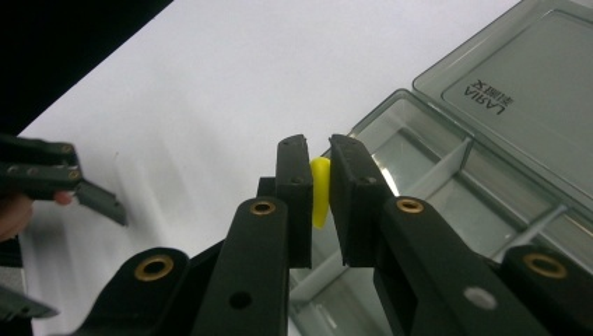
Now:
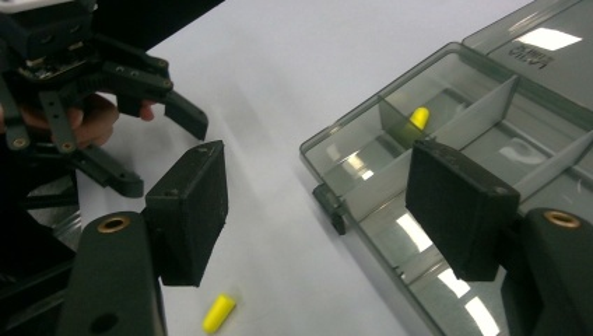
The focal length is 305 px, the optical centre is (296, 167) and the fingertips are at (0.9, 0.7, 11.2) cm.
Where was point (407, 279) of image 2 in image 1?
out of view
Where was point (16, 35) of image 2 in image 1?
out of view
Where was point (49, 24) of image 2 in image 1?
out of view
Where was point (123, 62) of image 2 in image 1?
[17, 159]
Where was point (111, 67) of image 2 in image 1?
[2, 169]
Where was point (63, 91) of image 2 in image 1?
out of view
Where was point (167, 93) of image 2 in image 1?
[76, 184]
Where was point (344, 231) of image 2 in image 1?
[296, 312]
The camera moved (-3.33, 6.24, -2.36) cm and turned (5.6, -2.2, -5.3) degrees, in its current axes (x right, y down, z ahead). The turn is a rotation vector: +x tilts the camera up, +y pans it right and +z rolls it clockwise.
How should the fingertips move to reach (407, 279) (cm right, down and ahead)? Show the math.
In image 1: out of view, so can't triangulate
Depth by eye ≈ 16.6 cm
Right of the camera = (x − centre x) × depth ÷ focal length = (407 − 296) × 16.6 ÷ 305 = 6.0 cm
Down from the camera = (y − centre y) × depth ÷ focal length = (279 − 167) × 16.6 ÷ 305 = 6.1 cm
From the fingertips = (right, down, depth) − fingertips = (6.0, 6.1, 16.6) − (0.9, 0.7, 11.2) = (5.1, 5.4, 5.4) cm
Is that point where the fingertips would close? no
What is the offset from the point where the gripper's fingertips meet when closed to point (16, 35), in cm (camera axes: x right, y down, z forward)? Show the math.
In image 1: out of view, so can't triangulate
Depth by eye ≈ 17.9 cm
Right of the camera = (x − centre x) × depth ÷ focal length = (16 − 296) × 17.9 ÷ 305 = -16.4 cm
Down from the camera = (y − centre y) × depth ÷ focal length = (35 − 167) × 17.9 ÷ 305 = -7.7 cm
From the fingertips = (right, down, depth) − fingertips = (-16.4, -7.7, 17.9) − (0.9, 0.7, 11.2) = (-17.3, -8.4, 6.7) cm
Is that point where the fingertips would close? no
